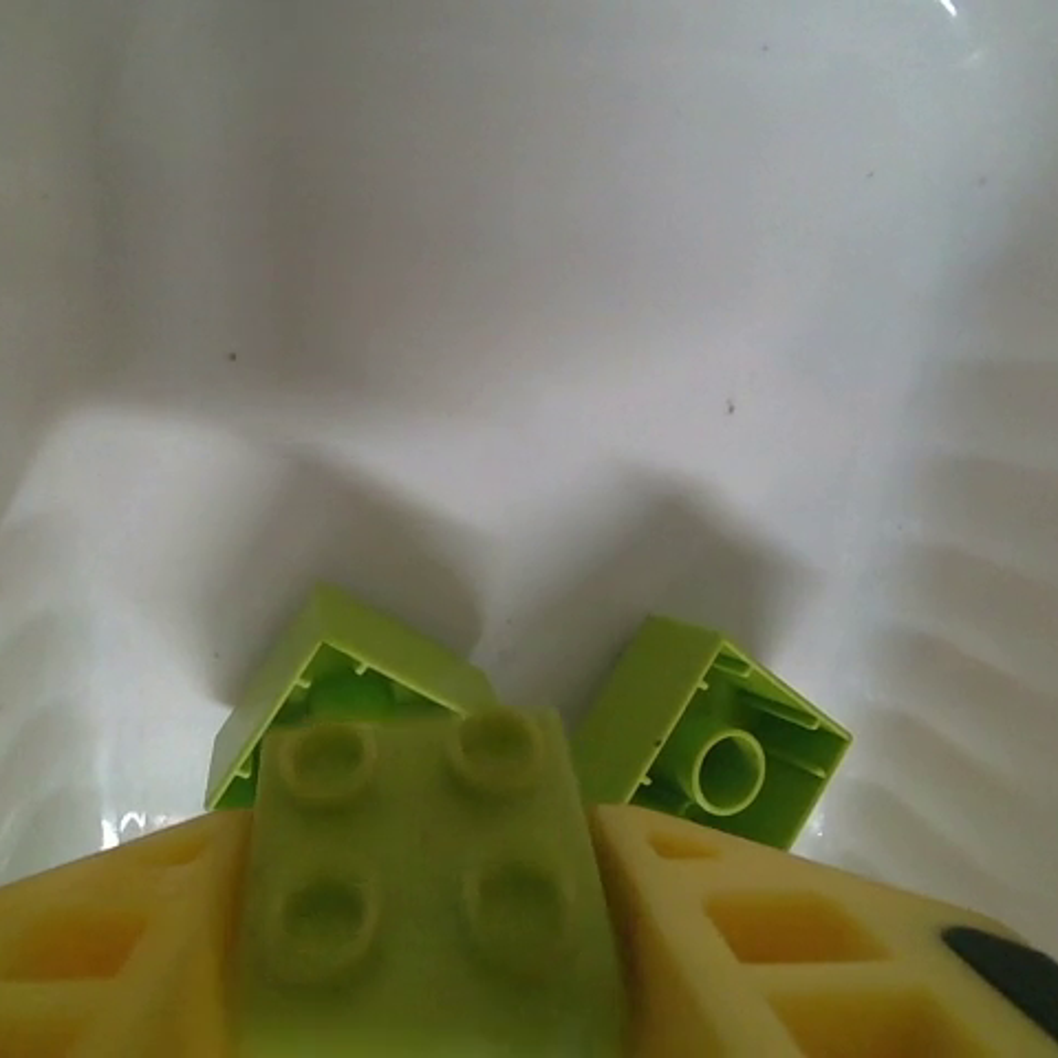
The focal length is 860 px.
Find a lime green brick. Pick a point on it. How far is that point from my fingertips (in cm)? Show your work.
Where the fingertips would meet: at (427, 844), depth ≈ 9.4 cm
Lime green brick: at (426, 915), depth ≈ 7.6 cm
Ahead = object depth - fingertip depth = 7.6 - 9.4 = -1.8 cm
Right of the fingertips ≈ 0.0 cm
Down from the fingertips ≈ 0.0 cm
Total distance = √(ahead² + right² + down²) = √((-1.8)² + 0.0² + 0.0²) = 1.8 cm
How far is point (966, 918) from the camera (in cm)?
6.6
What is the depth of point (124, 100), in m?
0.112
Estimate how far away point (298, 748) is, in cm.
8.8
